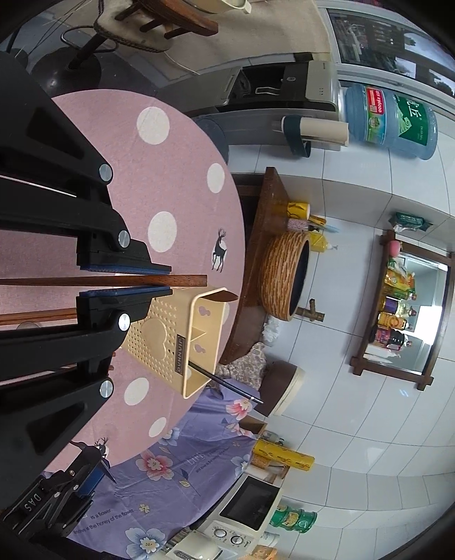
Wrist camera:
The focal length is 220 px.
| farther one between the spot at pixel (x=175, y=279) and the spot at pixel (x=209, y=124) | The spot at pixel (x=209, y=124). |
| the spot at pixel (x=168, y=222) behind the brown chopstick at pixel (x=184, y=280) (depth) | 0.243m. |
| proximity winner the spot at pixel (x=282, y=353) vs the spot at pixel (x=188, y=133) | The spot at pixel (x=188, y=133). |
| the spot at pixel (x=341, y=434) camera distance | 0.873m. |
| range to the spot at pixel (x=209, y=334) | 0.291m. |
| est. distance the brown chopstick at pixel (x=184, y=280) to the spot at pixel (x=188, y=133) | 0.353m. |
